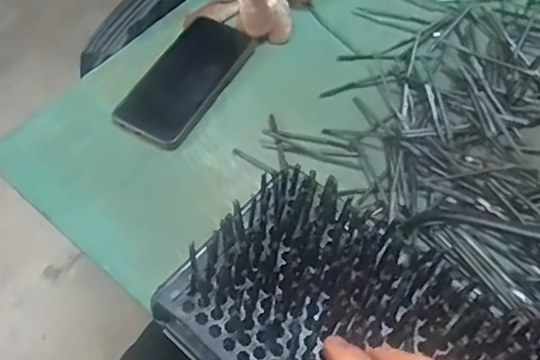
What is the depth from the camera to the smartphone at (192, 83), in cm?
52.9
